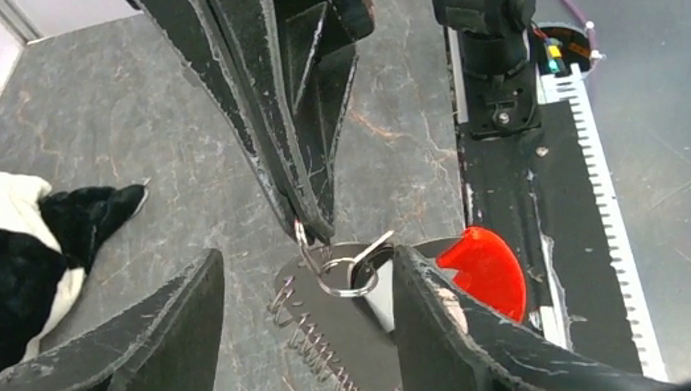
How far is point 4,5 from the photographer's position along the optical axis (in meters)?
0.93

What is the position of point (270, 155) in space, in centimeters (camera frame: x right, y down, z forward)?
(-2.2, -1.2, 16.3)

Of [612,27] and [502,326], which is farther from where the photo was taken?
[612,27]

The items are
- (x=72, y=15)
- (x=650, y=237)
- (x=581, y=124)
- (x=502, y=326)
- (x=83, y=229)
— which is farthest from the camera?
(x=72, y=15)

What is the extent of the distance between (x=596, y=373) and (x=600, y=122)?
54.3 cm

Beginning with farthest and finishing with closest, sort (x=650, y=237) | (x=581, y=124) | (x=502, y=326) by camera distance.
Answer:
(x=581, y=124) > (x=650, y=237) > (x=502, y=326)

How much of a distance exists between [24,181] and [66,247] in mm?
108

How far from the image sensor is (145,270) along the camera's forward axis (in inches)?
24.06

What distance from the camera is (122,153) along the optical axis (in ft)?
2.38

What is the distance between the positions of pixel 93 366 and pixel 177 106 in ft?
2.34

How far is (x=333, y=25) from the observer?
0.20 meters

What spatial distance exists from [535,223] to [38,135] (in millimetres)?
682

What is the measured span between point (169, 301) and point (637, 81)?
58.8cm

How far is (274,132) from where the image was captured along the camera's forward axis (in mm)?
162

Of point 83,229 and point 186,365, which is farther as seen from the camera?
point 83,229

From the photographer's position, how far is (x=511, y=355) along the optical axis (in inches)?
3.21

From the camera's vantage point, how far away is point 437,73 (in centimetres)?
65.9

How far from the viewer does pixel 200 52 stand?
0.16m

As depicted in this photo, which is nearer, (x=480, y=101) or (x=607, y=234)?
(x=607, y=234)

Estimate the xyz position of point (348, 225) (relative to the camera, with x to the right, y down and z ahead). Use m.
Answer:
(0.001, 0.030, 0.576)

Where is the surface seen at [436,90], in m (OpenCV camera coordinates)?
(0.101, -0.118, 0.644)

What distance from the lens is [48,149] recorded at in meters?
0.77

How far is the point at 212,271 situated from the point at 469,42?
1.670 ft
